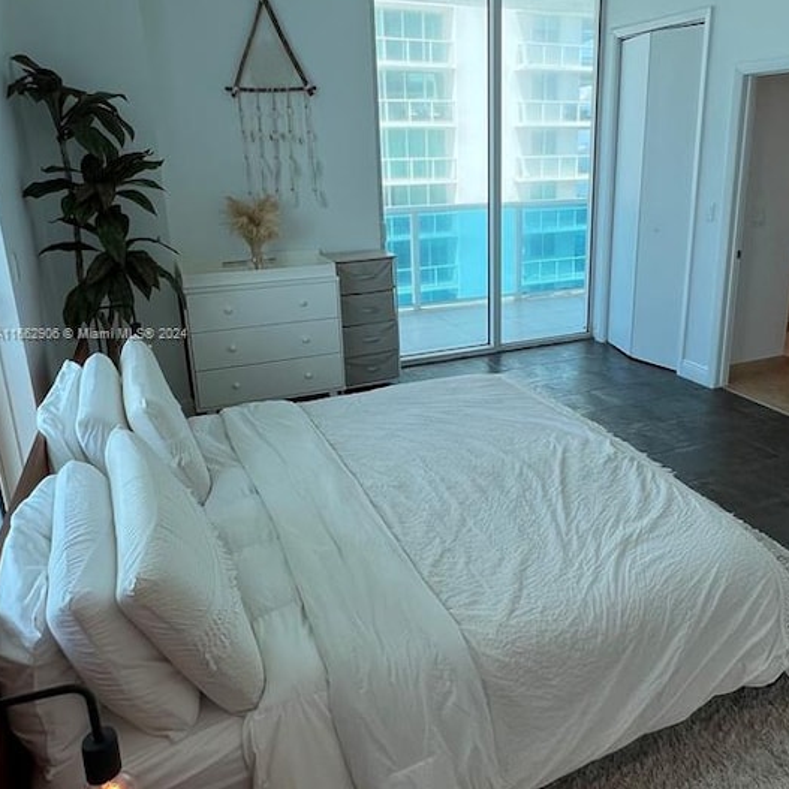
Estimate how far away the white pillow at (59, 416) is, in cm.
202.0
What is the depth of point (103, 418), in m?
1.984
